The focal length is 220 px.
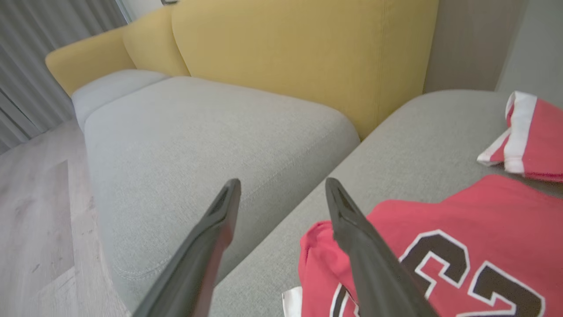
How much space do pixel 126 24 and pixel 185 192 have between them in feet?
10.26

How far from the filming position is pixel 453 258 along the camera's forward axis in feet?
0.51

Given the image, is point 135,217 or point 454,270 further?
point 135,217

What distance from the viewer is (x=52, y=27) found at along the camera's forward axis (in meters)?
2.01

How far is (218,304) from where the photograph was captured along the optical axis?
0.20 m

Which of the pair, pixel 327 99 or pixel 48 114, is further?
pixel 48 114

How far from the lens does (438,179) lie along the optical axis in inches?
9.83

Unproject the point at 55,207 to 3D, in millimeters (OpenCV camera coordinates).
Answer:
(-1165, 202, 1054)

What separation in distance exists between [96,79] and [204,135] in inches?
83.18

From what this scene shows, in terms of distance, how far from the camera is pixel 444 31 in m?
0.58

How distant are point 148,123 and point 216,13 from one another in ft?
1.53

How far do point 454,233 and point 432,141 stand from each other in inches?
7.83

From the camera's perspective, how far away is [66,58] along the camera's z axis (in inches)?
66.02

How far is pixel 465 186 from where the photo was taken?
23.3 centimetres

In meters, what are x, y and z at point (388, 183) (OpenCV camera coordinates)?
(0.132, 0.019, 0.266)

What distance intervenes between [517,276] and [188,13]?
1192 millimetres

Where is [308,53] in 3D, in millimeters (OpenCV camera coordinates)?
(71, -303, 561)

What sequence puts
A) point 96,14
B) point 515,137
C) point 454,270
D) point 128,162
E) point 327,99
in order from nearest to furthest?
point 454,270 < point 515,137 < point 128,162 < point 327,99 < point 96,14

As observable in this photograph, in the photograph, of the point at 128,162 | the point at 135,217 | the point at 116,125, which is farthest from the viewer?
the point at 116,125

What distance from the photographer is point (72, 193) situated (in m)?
1.12

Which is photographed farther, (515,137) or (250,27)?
(250,27)

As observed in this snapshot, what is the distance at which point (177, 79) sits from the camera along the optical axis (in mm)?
1051

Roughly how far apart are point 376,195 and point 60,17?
11.026ft
